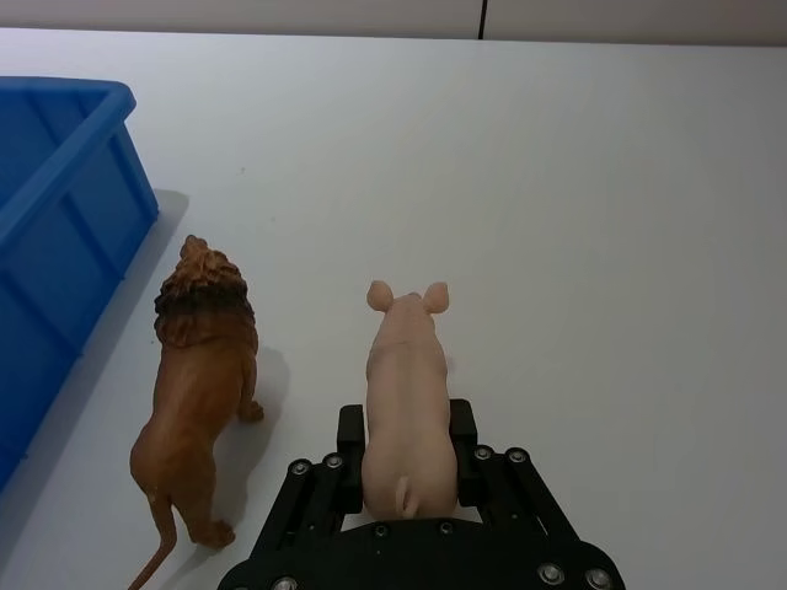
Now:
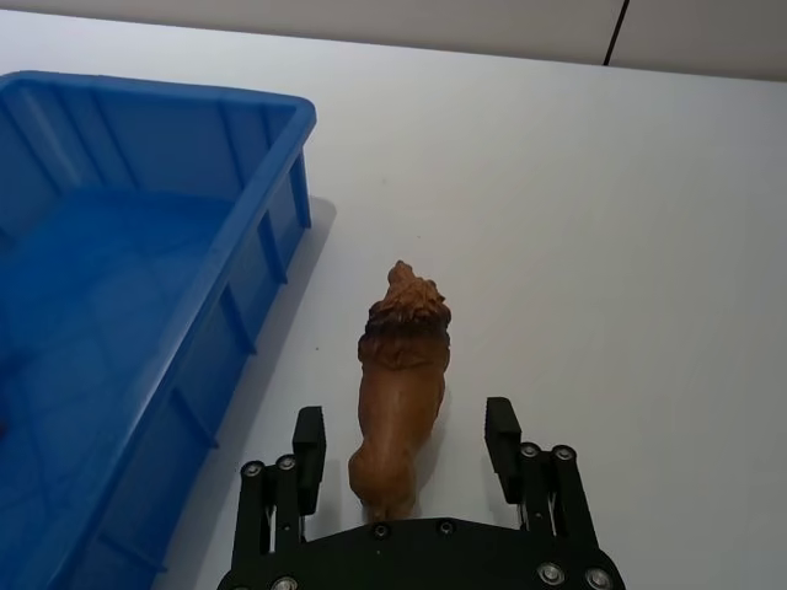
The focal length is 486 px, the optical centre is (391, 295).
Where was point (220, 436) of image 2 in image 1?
[33, 447]
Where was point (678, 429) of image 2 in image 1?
[524, 383]
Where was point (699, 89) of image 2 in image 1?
[565, 55]
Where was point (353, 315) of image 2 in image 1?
hidden
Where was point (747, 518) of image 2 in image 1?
[583, 460]
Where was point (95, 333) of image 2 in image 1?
out of view
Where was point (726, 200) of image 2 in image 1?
[587, 158]
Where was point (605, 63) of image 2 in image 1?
[479, 37]
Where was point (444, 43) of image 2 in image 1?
[318, 28]
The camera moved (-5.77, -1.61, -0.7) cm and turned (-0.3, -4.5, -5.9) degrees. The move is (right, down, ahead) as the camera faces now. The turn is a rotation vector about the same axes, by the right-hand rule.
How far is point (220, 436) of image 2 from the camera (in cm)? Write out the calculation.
In image 1: (33, 447)
Lens distortion: small
Without the rotation = (33, 447) rotated by (0.3, 4.5, 5.9) degrees = (77, 403)
Parallax in x = 77 - 220 = -143 px
Pixels from centre = 77 - 391 = -314 px
Depth = (focal length * move right - pixels from centre * move ahead) / parallax = (486 * (-5.77) - (-314) * (-0.7)) / (-143) = (-2804.22 - 219.8) / (-143) = -3024.02 / (-143) = 21.1 cm
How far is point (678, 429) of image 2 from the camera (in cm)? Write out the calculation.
In image 1: (524, 383)
Lens distortion: small
Without the rotation = (524, 383) rotated by (0.3, 4.5, 5.9) degrees = (556, 398)
Parallax in x = 556 - 678 = -122 px
Pixels from centre = 556 - 391 = 165 px
Depth = (focal length * move right - pixels from centre * move ahead) / parallax = (486 * (-5.77) - 165 * (-0.7)) / (-122) = (-2804.22 - (-115.5)) / (-122) = -2688.72 / (-122) = 22.0 cm
